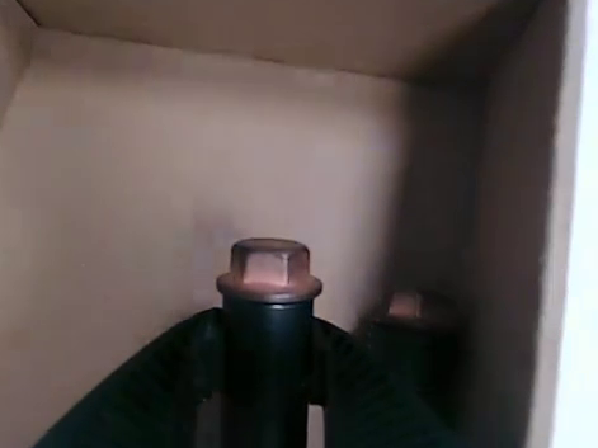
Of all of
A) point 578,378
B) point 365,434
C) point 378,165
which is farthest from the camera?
point 378,165

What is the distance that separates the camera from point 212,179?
0.550 feet

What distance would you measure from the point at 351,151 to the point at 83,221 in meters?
0.081

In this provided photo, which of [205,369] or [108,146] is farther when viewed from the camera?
[108,146]

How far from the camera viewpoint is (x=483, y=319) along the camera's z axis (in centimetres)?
13.0

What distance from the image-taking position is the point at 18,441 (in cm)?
14.5

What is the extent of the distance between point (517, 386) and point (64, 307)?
11.8 centimetres

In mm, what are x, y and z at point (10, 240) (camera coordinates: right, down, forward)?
(-84, 5, 165)

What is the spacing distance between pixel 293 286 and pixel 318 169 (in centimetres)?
5.6

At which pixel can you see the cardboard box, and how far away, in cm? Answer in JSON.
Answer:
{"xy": [250, 9], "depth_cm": 16.0}

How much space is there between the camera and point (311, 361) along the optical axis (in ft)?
0.410

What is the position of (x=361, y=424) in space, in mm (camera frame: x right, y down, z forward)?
(10, 33, 94)

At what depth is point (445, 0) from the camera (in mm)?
144

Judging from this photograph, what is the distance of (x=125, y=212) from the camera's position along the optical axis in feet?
0.544

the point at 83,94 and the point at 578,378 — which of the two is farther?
the point at 83,94

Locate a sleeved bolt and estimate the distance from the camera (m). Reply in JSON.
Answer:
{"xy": [268, 369], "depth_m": 0.118}

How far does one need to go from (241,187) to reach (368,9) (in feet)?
0.192

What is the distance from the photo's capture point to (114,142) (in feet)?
0.570

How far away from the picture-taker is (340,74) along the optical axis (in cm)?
17.7
